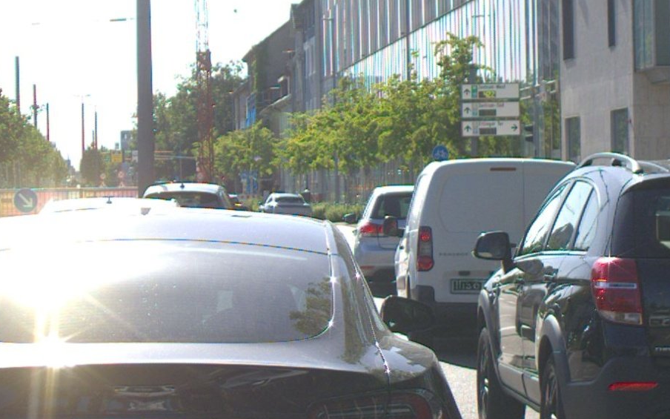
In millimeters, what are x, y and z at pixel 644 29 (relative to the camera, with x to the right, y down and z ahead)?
(8998, -5211, 74648)

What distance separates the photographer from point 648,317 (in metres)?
12.4

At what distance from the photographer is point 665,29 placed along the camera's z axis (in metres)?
71.6

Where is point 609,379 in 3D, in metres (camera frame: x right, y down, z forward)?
(1.36, 0.84, 12.68)

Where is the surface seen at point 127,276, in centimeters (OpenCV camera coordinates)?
(-55, 18, 680)

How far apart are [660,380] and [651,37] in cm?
6203

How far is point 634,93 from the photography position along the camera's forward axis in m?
76.1

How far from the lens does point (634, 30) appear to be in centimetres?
7623

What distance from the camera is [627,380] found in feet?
41.7

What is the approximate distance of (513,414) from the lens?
15705 mm

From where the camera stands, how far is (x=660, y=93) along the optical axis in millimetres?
72956

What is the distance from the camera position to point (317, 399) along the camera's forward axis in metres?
6.82

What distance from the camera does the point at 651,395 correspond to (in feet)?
40.2
